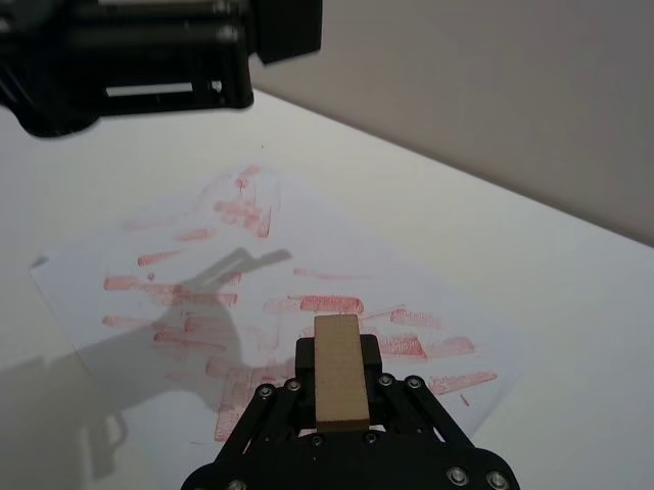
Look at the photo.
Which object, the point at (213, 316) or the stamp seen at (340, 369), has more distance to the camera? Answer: the point at (213, 316)
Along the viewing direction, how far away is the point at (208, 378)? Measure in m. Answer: 0.231 metres
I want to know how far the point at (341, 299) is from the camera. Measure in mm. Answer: 273 millimetres
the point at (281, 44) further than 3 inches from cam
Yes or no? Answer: yes
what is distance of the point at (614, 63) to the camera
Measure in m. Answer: 0.283 metres
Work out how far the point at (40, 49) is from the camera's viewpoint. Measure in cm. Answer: 9.6 centimetres
